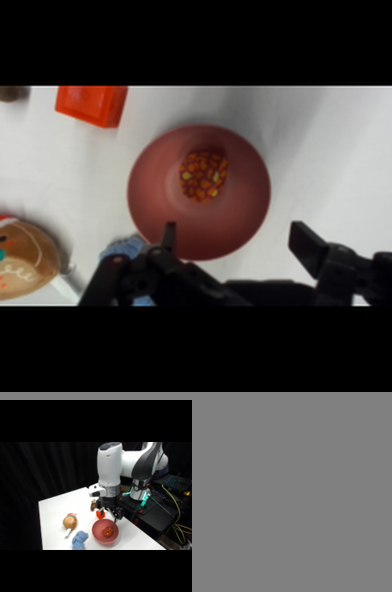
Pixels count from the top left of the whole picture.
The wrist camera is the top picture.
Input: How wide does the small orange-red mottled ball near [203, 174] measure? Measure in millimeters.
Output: Somewhere near 62mm.
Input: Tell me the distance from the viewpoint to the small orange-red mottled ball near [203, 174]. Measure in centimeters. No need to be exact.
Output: Approximately 28cm.
